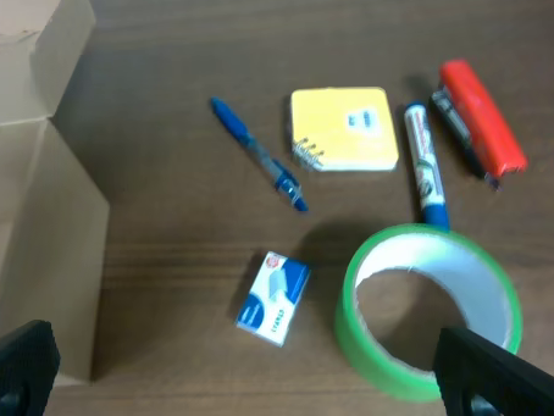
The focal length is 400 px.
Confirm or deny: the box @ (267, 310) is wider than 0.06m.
no
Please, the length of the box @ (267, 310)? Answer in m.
0.051
